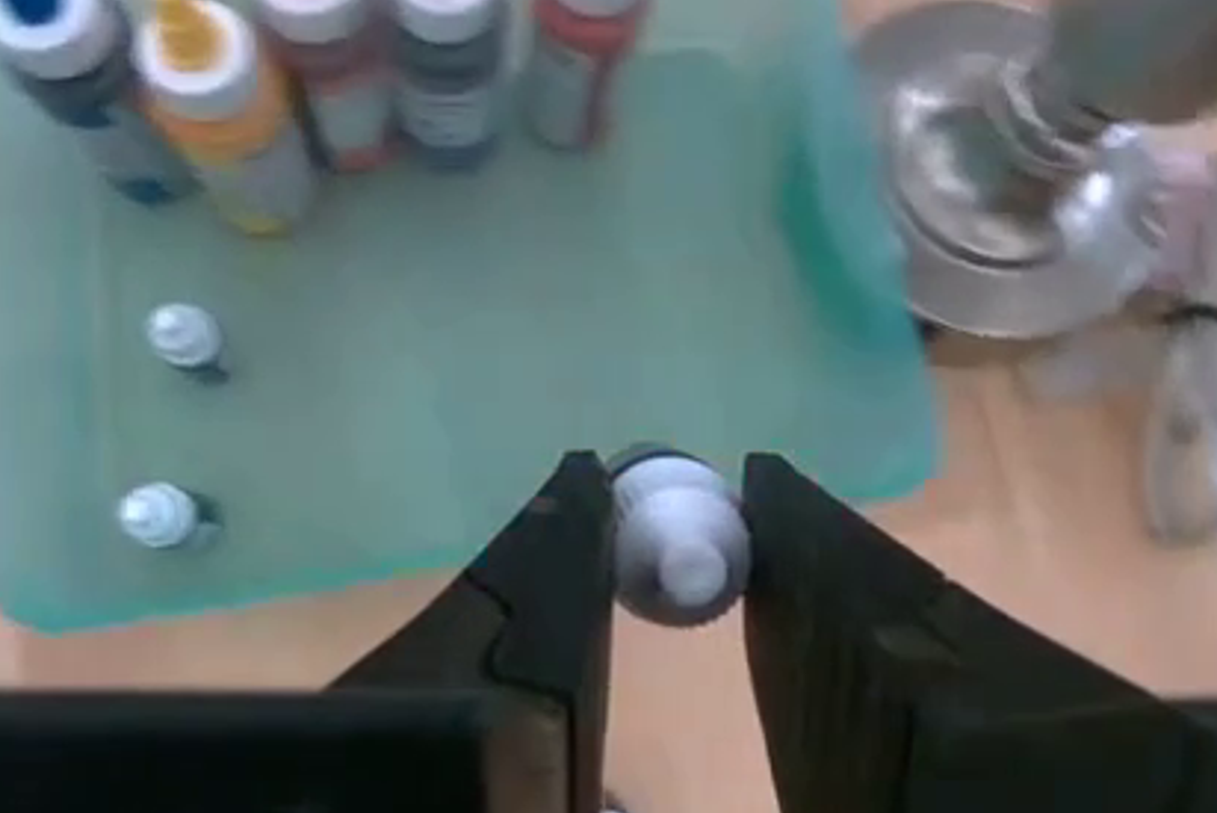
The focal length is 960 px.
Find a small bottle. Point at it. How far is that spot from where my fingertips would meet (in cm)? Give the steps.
Where the fingertips would meet: pixel (673, 533), depth ≈ 10.9 cm
Small bottle: pixel (217, 90), depth ≈ 23.8 cm
Forward = object depth − fingertip depth = 23.8 − 10.9 = 12.9 cm
Right of the fingertips ≈ -10.1 cm
Down from the fingertips ≈ -8.8 cm
Straight-line distance = √(forward² + right² + down²) = √(12.9² + (-10.1)² + (-8.8)²) = 18.6 cm
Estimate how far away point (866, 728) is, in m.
0.066
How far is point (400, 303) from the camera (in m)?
0.327
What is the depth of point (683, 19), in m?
0.364
